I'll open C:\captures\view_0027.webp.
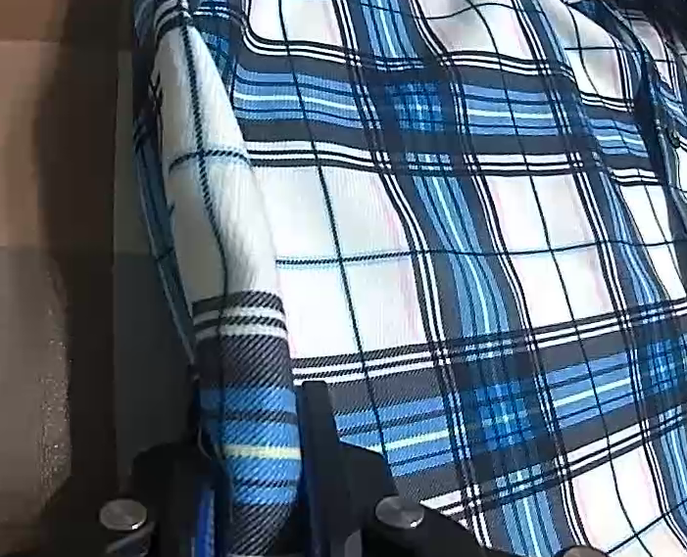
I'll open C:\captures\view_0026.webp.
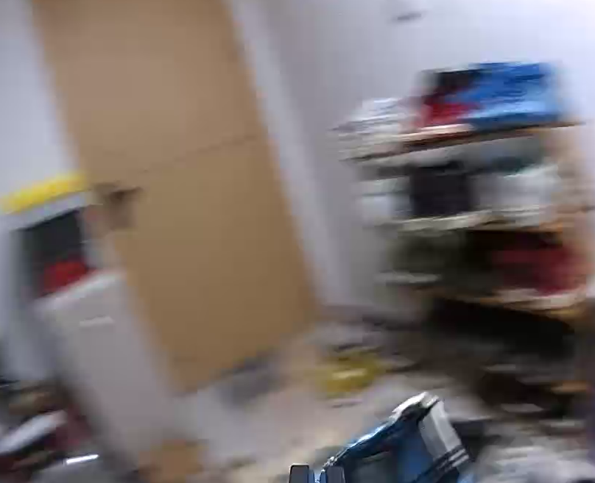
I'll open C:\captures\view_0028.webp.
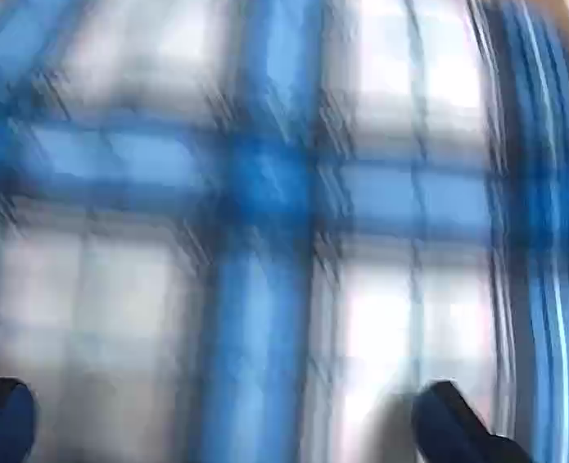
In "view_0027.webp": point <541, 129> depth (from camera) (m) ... 0.192
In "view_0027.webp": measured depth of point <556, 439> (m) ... 0.155
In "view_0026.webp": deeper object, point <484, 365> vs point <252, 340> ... point <252, 340>
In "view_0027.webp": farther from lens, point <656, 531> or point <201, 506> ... point <656, 531>
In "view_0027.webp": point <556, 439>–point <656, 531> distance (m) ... 0.055
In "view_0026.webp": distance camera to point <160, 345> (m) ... 1.785
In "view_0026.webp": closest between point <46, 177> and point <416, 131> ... point <416, 131>
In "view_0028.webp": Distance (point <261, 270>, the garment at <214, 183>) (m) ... 0.032
